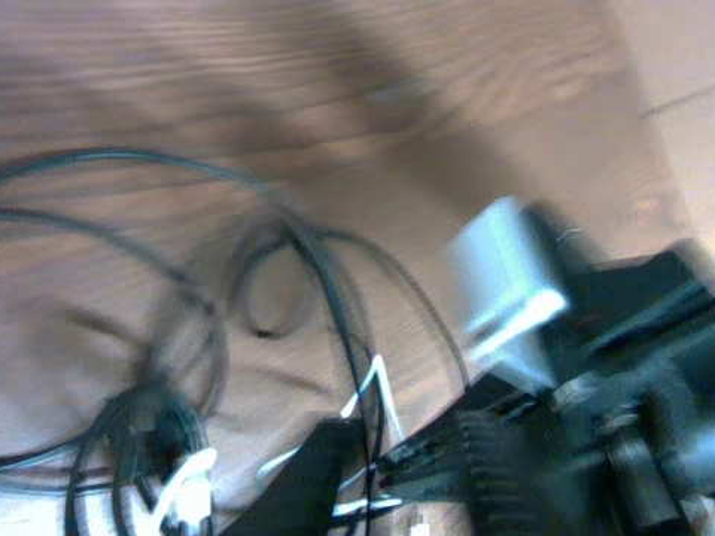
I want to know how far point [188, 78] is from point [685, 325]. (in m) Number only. 0.299
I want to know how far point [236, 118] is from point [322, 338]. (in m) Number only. 0.152
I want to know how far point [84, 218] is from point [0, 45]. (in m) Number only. 0.091
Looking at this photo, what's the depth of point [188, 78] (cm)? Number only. 30.3
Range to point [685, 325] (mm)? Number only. 91
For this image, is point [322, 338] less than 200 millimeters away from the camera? no
